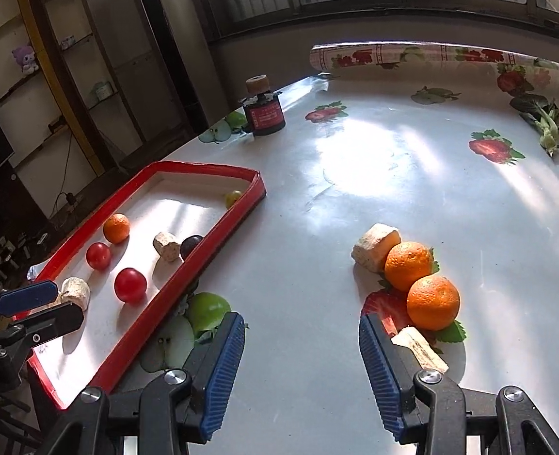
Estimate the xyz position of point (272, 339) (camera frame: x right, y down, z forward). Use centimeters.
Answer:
(-0.5, 7.8, 20.0)

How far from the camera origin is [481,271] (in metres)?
0.186

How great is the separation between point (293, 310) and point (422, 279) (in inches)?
3.72

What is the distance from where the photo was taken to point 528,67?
0.336 metres

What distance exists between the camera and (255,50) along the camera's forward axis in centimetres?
169.8

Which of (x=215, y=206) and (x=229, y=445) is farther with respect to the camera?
(x=215, y=206)

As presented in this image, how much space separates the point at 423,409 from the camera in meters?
0.063

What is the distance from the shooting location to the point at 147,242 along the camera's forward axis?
0.316 m

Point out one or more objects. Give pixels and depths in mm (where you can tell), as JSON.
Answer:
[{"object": "pale chunk", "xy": [375, 246], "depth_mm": 203}, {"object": "flat pale slice", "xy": [421, 348]}]

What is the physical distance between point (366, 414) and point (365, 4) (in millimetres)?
1631

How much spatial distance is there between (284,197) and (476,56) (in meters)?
0.413

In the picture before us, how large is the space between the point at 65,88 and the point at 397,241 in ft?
7.046

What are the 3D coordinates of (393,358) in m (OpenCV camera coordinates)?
(0.035, 0.041, 0.082)

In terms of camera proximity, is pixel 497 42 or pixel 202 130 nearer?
pixel 497 42

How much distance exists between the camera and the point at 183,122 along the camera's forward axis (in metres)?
1.976

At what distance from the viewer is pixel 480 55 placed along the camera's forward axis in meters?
0.355

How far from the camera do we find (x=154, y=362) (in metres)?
0.209

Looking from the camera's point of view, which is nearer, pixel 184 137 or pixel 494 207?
pixel 494 207
